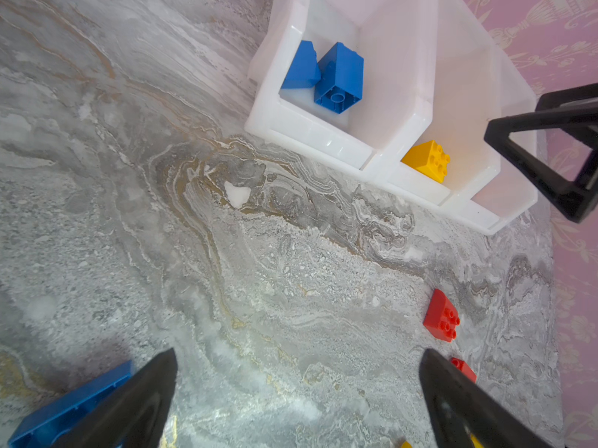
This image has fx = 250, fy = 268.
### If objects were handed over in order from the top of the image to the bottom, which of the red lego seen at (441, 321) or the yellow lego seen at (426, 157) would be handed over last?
the red lego

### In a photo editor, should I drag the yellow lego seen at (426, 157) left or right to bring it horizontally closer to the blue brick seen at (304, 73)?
left

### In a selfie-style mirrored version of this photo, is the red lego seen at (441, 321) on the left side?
yes

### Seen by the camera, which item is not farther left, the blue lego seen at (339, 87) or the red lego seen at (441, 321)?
the red lego

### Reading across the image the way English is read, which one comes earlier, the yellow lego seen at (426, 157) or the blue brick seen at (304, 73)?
the blue brick

